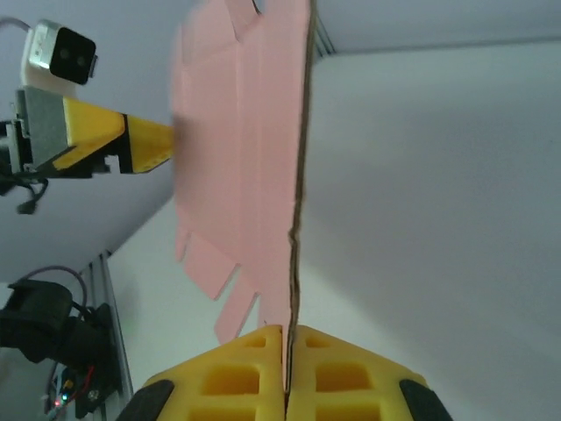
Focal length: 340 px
point (104, 89) camera distance (inches): 27.1
point (102, 285) depth estimate (inches): 27.2
measured distance point (346, 53) to point (290, 363) (inches): 32.6
line length point (104, 89) to point (518, 351) (inches): 30.5
